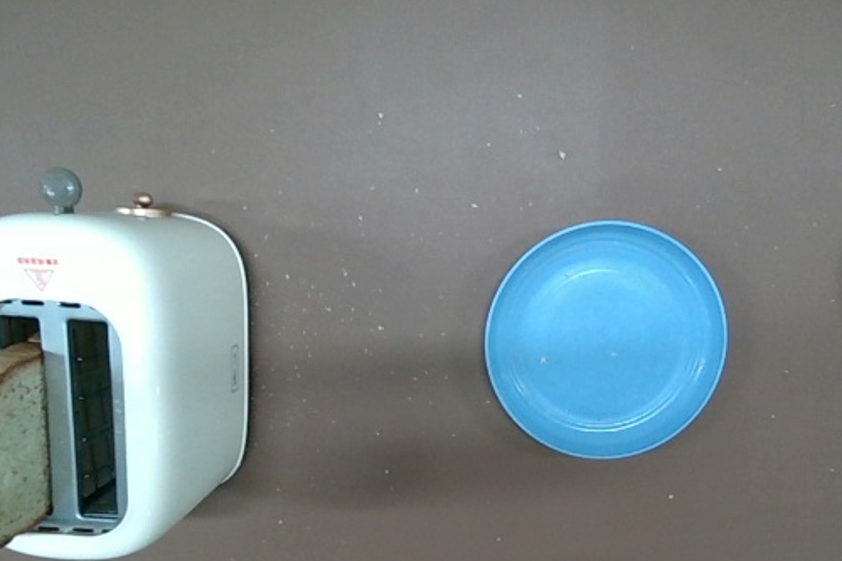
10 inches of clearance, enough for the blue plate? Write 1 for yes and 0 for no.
1
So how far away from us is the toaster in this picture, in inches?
The camera is separated from the toaster by 15.3 inches.
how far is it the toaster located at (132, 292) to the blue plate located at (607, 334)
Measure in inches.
Taking depth into account, the toaster located at (132, 292) and the blue plate located at (607, 334) are 13.9 inches apart.
